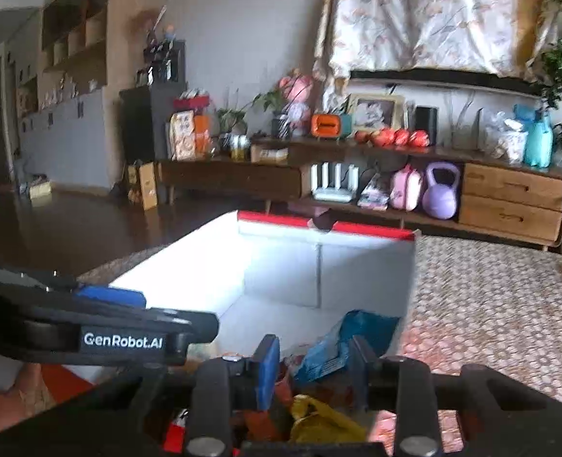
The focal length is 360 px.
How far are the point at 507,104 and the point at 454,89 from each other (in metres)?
0.29

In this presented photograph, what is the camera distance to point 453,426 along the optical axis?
0.731ft

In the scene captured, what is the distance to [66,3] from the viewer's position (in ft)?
9.20

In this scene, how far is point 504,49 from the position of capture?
1299mm

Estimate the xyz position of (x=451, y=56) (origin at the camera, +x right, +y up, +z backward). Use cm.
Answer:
(76.2, 82.0, -141.6)

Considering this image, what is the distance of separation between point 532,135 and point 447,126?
19.38 inches

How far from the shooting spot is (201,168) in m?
2.21

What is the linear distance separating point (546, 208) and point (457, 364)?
1.36 metres

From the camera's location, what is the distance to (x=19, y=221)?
102.63 inches

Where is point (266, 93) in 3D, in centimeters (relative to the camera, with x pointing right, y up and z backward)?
(-10.1, 84.2, -216.2)

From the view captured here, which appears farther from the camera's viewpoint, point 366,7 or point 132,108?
point 132,108

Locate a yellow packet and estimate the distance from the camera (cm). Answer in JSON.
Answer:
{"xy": [322, 418], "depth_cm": 18.7}

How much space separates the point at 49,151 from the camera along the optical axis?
11.177 feet

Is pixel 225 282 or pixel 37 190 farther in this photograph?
pixel 37 190

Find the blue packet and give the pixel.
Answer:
(346,341)

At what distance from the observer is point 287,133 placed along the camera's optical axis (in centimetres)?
199.5

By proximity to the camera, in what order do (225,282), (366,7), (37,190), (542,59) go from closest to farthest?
1. (225,282)
2. (542,59)
3. (366,7)
4. (37,190)

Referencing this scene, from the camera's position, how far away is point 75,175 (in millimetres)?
3146

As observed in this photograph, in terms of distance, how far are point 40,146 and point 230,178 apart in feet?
9.93
